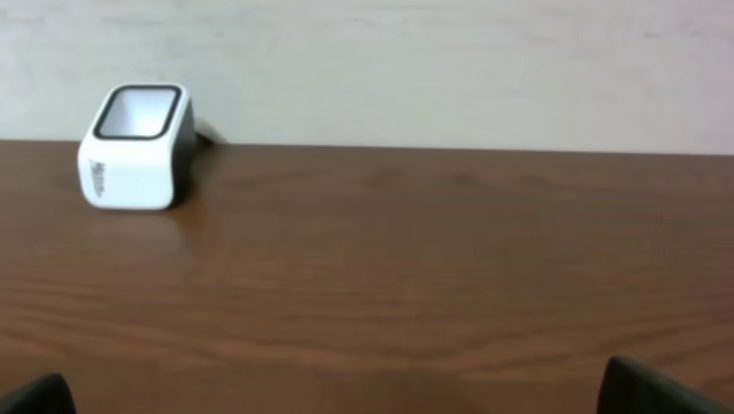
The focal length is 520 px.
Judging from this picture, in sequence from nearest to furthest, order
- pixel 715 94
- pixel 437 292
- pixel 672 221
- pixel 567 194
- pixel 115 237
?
pixel 437 292 < pixel 115 237 < pixel 672 221 < pixel 567 194 < pixel 715 94

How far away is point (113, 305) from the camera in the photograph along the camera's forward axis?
14.08 inches

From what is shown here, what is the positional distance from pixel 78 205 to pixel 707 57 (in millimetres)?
635

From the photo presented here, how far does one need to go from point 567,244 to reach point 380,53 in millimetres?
266

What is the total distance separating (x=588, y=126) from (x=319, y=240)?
33.7 cm

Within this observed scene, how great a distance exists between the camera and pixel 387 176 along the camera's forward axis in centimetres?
54.7

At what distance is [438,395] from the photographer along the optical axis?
0.993 feet

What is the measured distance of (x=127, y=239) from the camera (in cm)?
43.0

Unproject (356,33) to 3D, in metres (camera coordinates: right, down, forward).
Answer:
(-0.012, -0.178, 0.542)

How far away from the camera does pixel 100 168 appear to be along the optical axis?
0.445 metres

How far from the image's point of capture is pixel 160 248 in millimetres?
420

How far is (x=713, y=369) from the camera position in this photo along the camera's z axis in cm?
33.0

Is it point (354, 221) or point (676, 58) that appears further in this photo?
point (676, 58)

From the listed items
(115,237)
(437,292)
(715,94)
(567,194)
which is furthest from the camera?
(715,94)

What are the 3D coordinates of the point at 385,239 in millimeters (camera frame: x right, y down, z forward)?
(15, 27, 444)

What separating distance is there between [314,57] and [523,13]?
0.213m

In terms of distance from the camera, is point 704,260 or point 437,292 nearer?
point 437,292

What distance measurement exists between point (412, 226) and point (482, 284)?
3.59 inches

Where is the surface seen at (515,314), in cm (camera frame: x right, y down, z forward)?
(10.2, 7.4, 36.6)

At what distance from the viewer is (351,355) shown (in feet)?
1.074

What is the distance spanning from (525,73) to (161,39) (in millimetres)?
386

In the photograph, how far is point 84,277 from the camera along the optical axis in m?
0.382

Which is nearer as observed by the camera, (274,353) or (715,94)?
(274,353)
